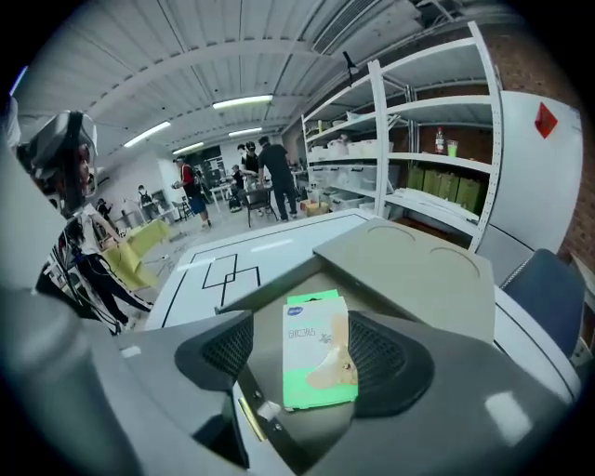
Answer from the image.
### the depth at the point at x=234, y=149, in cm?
477 centimeters

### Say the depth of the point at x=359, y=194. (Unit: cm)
207 centimeters

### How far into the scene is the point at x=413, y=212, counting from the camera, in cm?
148 centimeters

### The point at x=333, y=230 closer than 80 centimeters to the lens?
yes

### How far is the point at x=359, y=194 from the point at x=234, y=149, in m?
5.29 meters

